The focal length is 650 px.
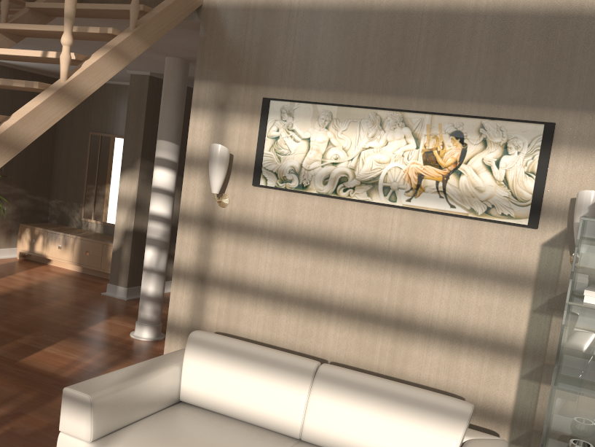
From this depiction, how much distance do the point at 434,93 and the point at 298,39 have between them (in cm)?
82

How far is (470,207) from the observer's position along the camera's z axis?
3.10 meters

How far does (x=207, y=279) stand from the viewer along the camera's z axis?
12.4ft

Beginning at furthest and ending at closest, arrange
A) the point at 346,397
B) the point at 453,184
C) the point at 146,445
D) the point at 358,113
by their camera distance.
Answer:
1. the point at 358,113
2. the point at 453,184
3. the point at 346,397
4. the point at 146,445

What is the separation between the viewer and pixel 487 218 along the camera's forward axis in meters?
3.07

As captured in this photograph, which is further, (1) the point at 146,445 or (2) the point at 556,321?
(2) the point at 556,321

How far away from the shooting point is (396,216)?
3275mm

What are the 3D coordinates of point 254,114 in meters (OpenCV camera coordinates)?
(-0.24, -0.61, 3.62)

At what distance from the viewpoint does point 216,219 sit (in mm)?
3748

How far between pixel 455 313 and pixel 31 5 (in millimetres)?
2923

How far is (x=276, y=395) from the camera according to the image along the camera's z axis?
3046 millimetres

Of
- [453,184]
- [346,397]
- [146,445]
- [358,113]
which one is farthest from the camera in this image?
[358,113]

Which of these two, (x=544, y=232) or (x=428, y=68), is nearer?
(x=544, y=232)

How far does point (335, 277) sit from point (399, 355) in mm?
523

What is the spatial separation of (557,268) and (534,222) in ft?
0.78

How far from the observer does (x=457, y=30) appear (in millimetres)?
3122

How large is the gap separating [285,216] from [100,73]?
119 cm

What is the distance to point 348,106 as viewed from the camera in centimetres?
336

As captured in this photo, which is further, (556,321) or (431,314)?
(431,314)

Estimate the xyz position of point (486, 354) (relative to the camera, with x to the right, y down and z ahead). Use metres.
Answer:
(0.91, 0.63, 3.09)

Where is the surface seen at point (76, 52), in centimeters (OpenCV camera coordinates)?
(-200, -155, 591)

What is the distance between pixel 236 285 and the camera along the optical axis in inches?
146

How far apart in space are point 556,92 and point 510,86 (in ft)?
0.68
